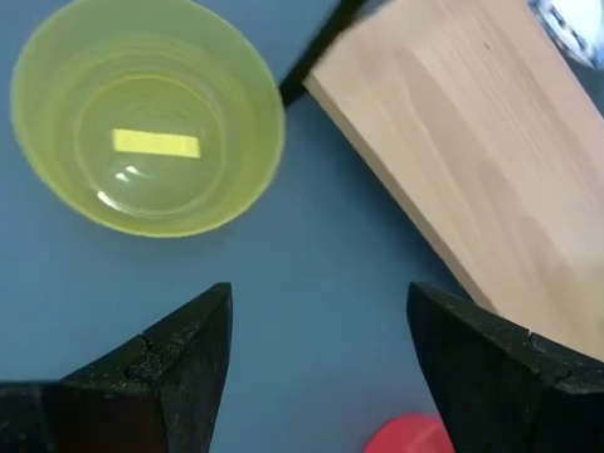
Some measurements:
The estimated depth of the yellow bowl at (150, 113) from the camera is 22.9 centimetres.
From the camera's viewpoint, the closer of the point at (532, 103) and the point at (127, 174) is the point at (127, 174).
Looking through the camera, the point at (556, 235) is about 29.4 centimetres away.
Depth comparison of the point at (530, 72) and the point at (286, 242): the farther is the point at (530, 72).
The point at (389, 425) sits 25.3 centimetres from the camera.
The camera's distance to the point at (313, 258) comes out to 25.3 centimetres.
